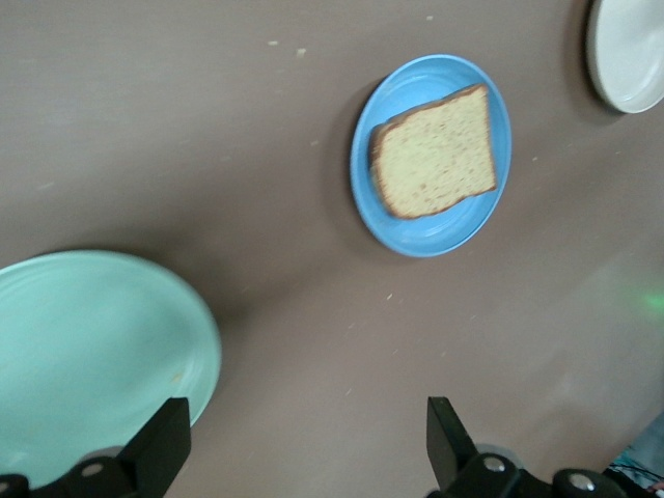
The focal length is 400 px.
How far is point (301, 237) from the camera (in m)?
0.39
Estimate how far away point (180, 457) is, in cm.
14.2
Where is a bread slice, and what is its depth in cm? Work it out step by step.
Position in the image: (432, 158)
Opposite edges: (419, 106), (456, 202)
Apparent size = sqrt((456 - 419)^2 + (202 - 106)^2) = 103 px
True size: about 11.0 cm
Depth = focal length * true size / apparent size = 400 * 11.0 / 103 = 42.7 cm
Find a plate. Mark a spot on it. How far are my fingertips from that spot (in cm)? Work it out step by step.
Where the fingertips would meet: at (310, 405), depth: about 16.4 cm
Plate: at (425, 80), depth: about 40.0 cm
Ahead = object depth - fingertip depth = 40.0 - 16.4 = 23.6 cm
Right of the fingertips: about 10.1 cm
Down from the fingertips: about -23.5 cm
Total distance = sqrt(ahead^2 + right^2 + down^2) = sqrt(23.6^2 + 10.1^2 + (-23.5)^2) = 34.8 cm
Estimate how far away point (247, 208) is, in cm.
36.0
